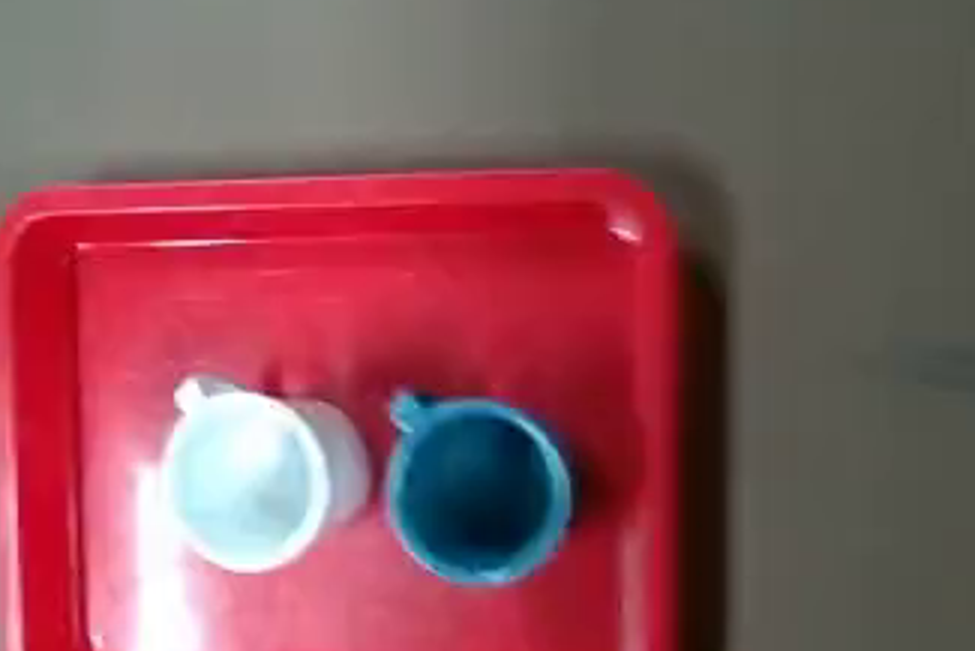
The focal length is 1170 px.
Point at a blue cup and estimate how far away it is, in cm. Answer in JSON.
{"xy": [475, 478], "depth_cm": 53.5}
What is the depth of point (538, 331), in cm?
53.5
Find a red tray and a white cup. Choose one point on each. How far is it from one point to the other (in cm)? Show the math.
Red tray: pixel (520, 289), depth: about 53.5 cm
White cup: pixel (262, 475), depth: about 53.0 cm
Offset in the image plane: about 14.5 cm
Depth offset = 53.5 - 53.0 = 0.5 cm
Distance = sqrt(offset in the image plane^2 + depth offset^2) = sqrt(14.5^2 + 0.5^2) = 14.5 cm
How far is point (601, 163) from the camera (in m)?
0.524
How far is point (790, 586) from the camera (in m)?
0.522
